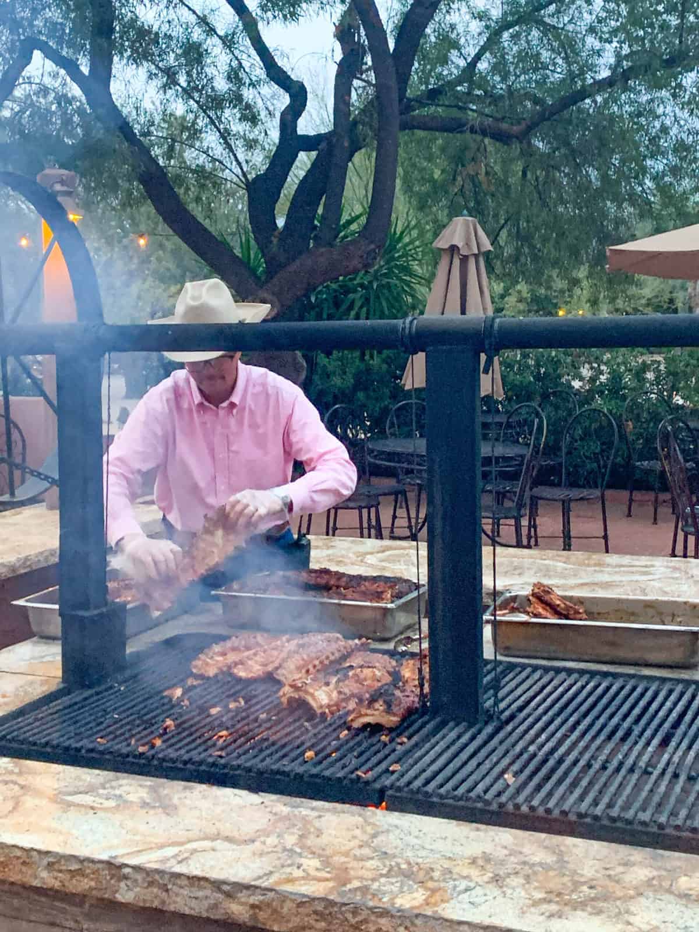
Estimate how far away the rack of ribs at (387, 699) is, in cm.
212.7
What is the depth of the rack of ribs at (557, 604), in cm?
256.2
